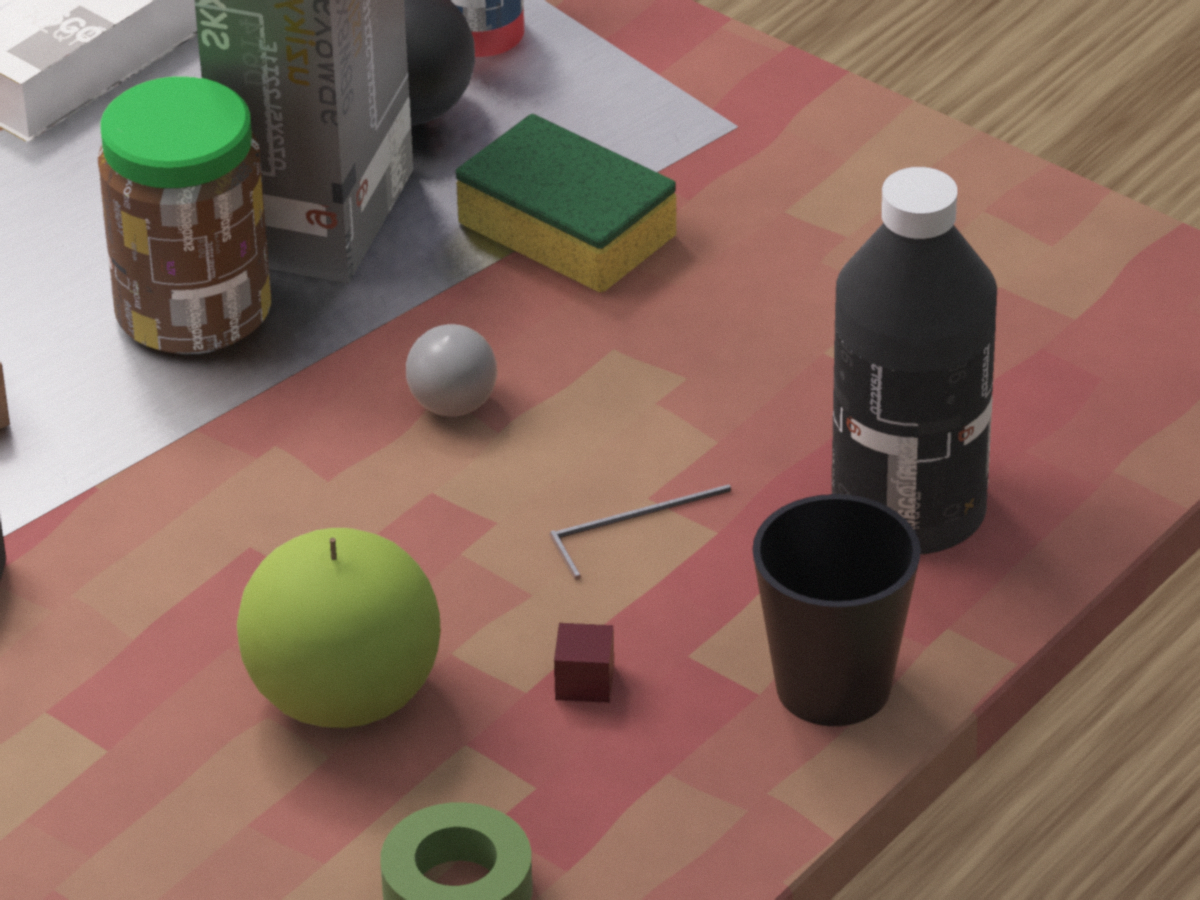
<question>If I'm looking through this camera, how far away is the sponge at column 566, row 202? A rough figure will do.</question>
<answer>2.1 m</answer>
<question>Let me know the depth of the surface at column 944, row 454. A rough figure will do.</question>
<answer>1.9 m</answer>
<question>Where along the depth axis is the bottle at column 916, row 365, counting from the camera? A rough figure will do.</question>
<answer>1.9 m</answer>
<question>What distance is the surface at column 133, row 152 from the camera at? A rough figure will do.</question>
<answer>2.0 m</answer>
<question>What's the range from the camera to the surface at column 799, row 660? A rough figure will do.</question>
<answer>1.9 m</answer>
